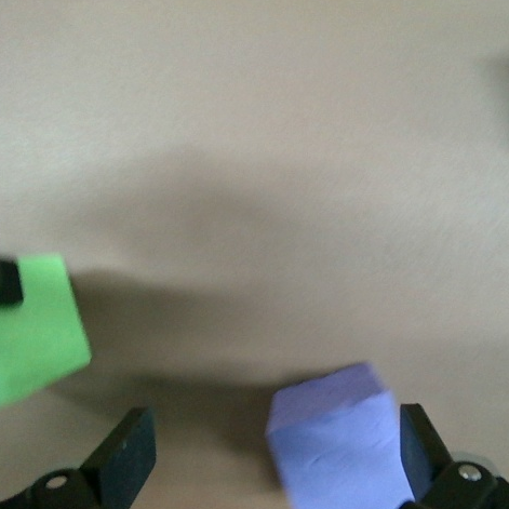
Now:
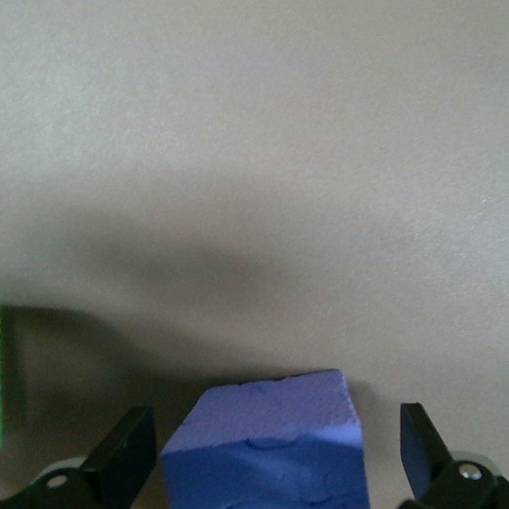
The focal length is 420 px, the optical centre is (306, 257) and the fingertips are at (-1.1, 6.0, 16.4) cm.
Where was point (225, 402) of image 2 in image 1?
[294, 396]
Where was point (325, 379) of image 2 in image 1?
[360, 369]
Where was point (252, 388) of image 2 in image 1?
[309, 386]
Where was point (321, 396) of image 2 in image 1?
[358, 381]
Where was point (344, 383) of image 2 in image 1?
[373, 369]
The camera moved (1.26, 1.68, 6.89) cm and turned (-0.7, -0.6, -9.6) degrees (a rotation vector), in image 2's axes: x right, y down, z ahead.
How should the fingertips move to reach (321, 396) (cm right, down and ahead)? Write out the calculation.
Same point in image 1: (358, 381)
Lens distortion: small
With the camera's turn undone = (358, 381) rotated by (0.7, 0.6, 9.6) degrees = (341, 383)
Parallax in x = 341 - 321 = 20 px
Pixels from centre = 341 - 306 = 35 px
Depth = (focal length · move right - pixels from centre · move ahead) / parallax = (420 · 1.26 - 35 · 6.89) / 20 = (529.2 - 241.15) / 20 = 288.05 / 20 = 14.4 cm
Right of the camera = (x - centre x) · depth / focal length = (321 - 306) · 14.4 / 420 = 0.5 cm
Down from the camera = (y - centre y) · depth / focal length = (396 - 257) · 14.4 / 420 = 4.8 cm
From the fingertips = (right, down, depth) - fingertips = (0.5, 4.8, 14.4) - (-1.1, 6.0, 16.4) = (1.6, -1.2, -2.0) cm
Between the fingers? maybe
